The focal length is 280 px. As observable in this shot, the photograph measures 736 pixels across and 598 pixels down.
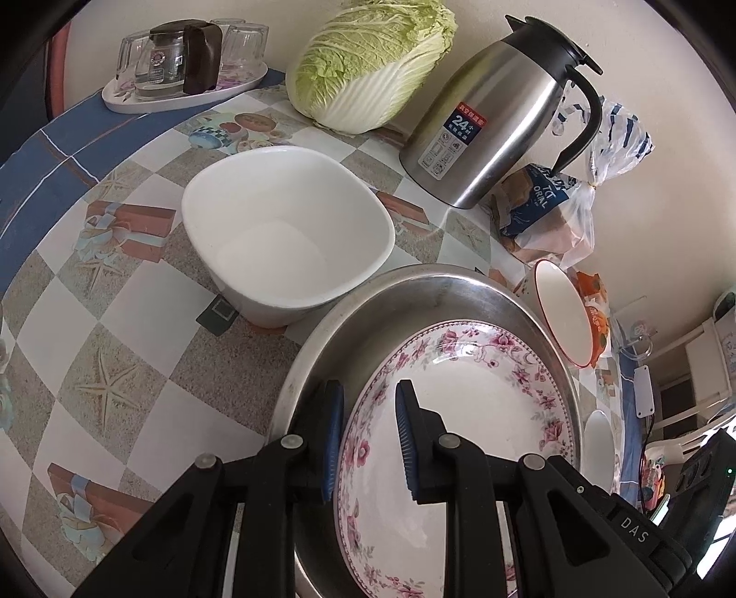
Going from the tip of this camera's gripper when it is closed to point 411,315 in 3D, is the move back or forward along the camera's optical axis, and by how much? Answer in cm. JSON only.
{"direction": "forward", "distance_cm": 2.0}

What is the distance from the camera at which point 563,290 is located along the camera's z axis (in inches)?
10.21

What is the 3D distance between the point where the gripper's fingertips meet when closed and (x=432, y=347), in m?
0.05

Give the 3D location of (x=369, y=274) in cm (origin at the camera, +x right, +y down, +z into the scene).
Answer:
(0.1, -2.0, 13.8)

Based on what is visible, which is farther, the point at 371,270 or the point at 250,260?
the point at 250,260

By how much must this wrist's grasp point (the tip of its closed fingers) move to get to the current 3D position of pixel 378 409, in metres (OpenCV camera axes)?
(0.006, 0.012, 0.005)

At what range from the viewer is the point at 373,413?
0.432 ft

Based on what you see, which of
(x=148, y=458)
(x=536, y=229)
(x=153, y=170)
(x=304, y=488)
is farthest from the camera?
(x=536, y=229)

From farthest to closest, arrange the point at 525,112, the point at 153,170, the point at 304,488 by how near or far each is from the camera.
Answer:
1. the point at 525,112
2. the point at 153,170
3. the point at 304,488

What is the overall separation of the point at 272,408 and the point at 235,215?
0.13m

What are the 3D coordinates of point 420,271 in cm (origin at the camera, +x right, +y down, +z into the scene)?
(2.9, -2.4, 15.2)

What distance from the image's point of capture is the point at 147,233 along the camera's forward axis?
0.15 m

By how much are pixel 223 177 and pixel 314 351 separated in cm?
11.7

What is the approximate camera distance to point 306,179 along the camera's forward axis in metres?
0.17

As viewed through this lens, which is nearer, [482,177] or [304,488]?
[304,488]

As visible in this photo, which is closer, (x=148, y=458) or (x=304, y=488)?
(x=304, y=488)

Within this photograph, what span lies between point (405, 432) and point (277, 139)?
29.7cm

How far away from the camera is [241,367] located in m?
0.15

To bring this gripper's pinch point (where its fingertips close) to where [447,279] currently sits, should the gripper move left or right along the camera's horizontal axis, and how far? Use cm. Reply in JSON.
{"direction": "right", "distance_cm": 4.7}

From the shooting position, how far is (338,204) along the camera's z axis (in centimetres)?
17.5

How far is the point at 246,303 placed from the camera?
119 millimetres

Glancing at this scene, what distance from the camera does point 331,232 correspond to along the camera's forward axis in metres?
0.19

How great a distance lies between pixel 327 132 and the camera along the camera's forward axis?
0.29m

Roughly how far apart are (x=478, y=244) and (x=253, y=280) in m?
0.25

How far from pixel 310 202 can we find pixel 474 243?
201 mm

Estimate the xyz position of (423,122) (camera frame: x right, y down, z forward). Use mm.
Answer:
(69, -234, 278)

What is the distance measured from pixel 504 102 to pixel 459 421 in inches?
11.83
